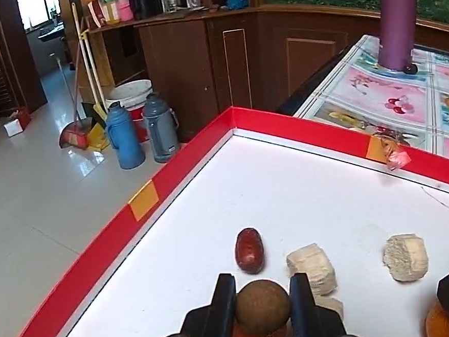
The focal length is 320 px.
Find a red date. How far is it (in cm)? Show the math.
Location: (247, 245)
Endpoints: (249, 227), (249, 273)
Span in the image = 273 - 227 = 46 px
Physical span ≈ 2.7 cm
Distance = focal length * physical span / span in the image = 320 * 2.7 / 46 = 18.8 cm
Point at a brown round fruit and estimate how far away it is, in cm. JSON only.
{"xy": [262, 305], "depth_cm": 10.5}
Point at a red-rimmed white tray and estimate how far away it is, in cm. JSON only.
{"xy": [298, 180], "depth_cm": 23.8}
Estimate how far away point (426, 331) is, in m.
0.134
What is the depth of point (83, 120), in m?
1.882
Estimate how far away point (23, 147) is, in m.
1.992
